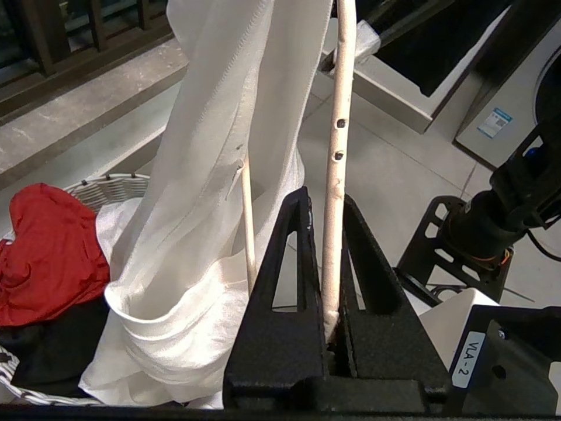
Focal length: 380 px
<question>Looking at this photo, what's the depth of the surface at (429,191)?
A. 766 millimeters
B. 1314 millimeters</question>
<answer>B</answer>
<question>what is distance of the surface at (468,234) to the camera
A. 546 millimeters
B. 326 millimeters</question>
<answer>A</answer>
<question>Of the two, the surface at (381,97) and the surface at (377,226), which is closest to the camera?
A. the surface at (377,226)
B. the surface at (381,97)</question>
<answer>A</answer>
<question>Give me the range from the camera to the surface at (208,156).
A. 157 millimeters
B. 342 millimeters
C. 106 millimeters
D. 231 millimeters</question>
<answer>A</answer>
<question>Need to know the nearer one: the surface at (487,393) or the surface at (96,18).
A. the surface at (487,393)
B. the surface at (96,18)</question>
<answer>A</answer>
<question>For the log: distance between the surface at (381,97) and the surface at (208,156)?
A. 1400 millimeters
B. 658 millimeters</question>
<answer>A</answer>
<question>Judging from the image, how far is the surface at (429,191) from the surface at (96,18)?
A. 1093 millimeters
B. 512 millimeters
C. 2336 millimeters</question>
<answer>A</answer>
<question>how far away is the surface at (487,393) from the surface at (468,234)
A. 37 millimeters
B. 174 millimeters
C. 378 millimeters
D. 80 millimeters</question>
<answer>C</answer>
